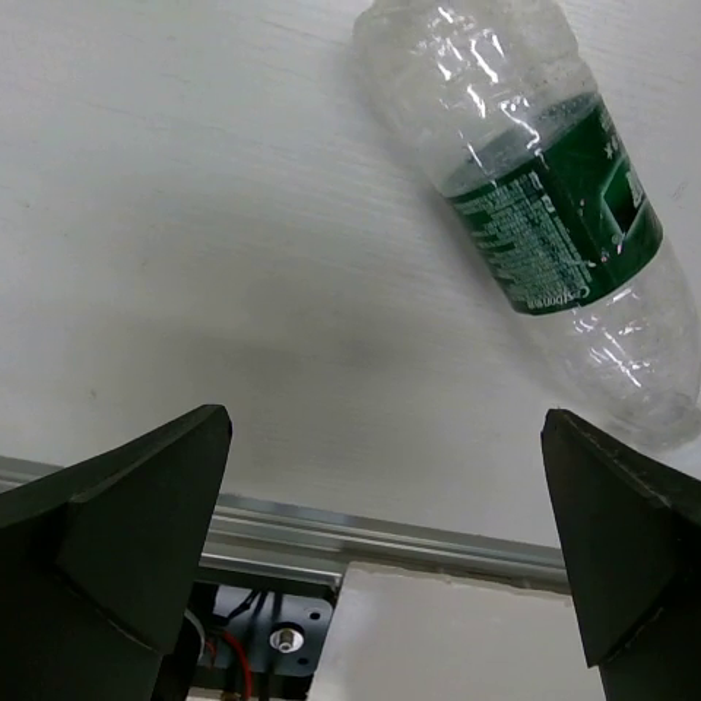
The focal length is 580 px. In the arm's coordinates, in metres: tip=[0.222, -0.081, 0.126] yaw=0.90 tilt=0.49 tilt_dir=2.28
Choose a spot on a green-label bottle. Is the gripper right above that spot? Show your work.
Green-label bottle: at (554, 219)
Spot straight below the gripper: (368, 290)
Gap right in the image ≈ 0.060 m
Gap up in the image ≈ 0.041 m
Image right, in the arm's axes = (cos(yaw), sin(yaw)) = (cos(0.90), sin(0.90)) = (0.622, 0.783)
Image up, in the arm's axes = (-sin(yaw), cos(yaw)) = (-0.783, 0.622)
Move = gap right * image right + gap up * image up = 0.060 * (0.622, 0.783) + 0.041 * (-0.783, 0.622) = (0.005, 0.072) m
Target = tip + move = (0.222, -0.081) + (0.005, 0.072) = (0.227, -0.009) m
Length of the move = sqrt(0.005^2 + 0.072^2) = 0.072 m
Lined up (within 0.02 m)? 0.072 >= 0.02, so no
